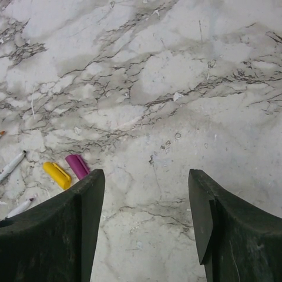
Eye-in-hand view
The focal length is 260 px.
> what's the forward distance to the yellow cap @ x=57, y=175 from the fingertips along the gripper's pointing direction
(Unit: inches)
2.9
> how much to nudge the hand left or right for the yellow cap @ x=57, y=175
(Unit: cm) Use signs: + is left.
10.6
